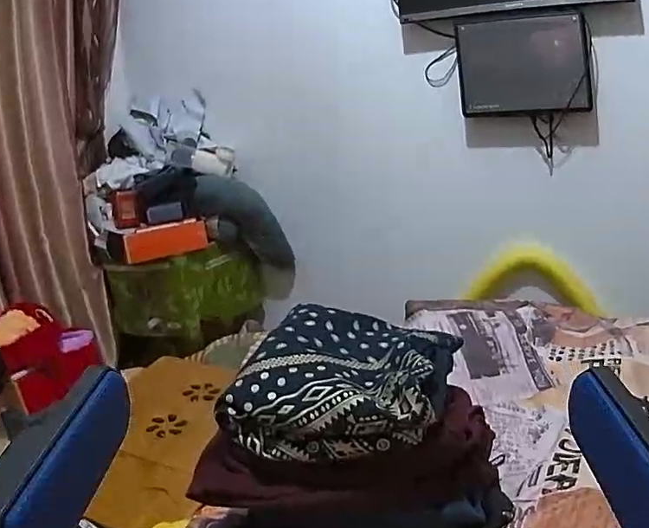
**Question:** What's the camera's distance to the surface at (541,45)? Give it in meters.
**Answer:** Around 1.309 meters.

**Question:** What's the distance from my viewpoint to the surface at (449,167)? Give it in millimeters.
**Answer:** Around 1624 millimeters.

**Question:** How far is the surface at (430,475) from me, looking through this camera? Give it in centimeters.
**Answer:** Around 46.0 centimeters.

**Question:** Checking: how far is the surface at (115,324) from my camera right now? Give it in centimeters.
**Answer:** Around 188.8 centimeters.

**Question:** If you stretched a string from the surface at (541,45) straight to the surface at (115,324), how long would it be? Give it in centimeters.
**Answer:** Around 171.3 centimeters.

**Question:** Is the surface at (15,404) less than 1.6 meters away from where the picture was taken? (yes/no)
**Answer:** Yes.

